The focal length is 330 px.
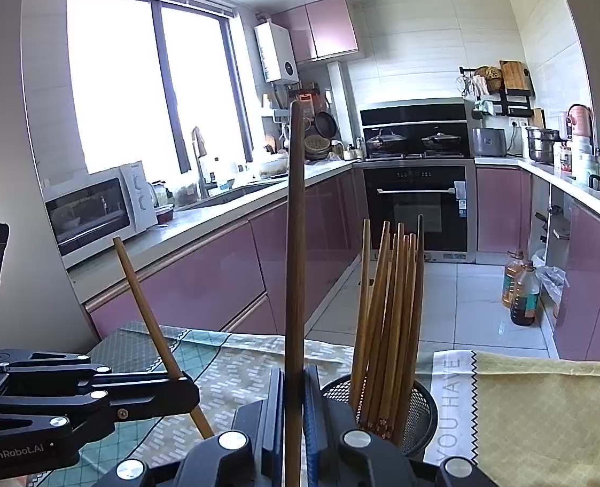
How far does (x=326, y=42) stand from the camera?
238.1 cm

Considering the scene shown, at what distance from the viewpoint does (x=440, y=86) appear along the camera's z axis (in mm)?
2363

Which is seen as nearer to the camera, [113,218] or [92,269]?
[92,269]

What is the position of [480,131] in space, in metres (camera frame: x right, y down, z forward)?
(1.292, -0.858, 2.028)

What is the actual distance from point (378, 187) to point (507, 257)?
111.0 centimetres

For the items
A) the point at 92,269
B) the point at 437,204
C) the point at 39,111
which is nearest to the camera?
the point at 92,269

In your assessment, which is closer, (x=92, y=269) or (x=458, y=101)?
(x=92, y=269)

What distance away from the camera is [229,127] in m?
2.312

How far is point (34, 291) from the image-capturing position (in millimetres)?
452

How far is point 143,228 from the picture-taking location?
40.59 inches

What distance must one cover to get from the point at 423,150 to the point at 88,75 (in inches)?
88.37

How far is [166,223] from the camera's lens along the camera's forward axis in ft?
3.841

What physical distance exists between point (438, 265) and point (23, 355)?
98.17 inches

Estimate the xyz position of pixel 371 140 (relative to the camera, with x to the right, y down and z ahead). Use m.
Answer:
(0.555, -0.817, 2.449)

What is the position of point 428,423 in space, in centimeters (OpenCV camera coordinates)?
(8.3, 11.0, 17.3)

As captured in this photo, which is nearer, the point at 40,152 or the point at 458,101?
the point at 40,152

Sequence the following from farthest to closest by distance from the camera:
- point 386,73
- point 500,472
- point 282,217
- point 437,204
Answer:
1. point 386,73
2. point 437,204
3. point 282,217
4. point 500,472

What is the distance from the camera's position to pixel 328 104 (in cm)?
282.4

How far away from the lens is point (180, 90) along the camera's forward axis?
1838 millimetres

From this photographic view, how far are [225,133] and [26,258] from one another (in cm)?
200.6

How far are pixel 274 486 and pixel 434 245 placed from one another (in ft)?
8.176

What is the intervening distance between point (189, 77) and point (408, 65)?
1761 millimetres

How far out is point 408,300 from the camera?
0.222 meters
